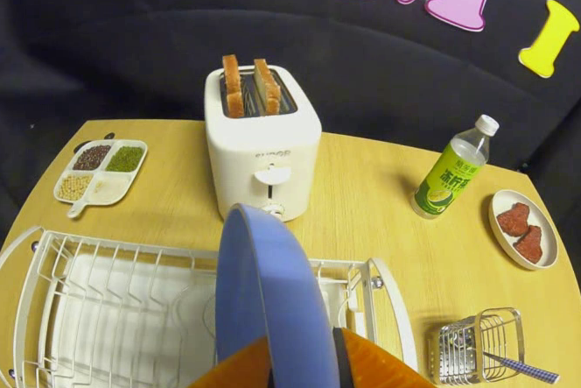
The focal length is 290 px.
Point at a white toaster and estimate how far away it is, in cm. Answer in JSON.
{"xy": [262, 146], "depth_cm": 25.6}
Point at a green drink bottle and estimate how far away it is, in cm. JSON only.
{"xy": [451, 171], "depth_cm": 36.4}
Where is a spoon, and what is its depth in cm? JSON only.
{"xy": [521, 367], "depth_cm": 21.1}
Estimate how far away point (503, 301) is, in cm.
36.4
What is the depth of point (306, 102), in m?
0.309
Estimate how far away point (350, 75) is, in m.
0.494
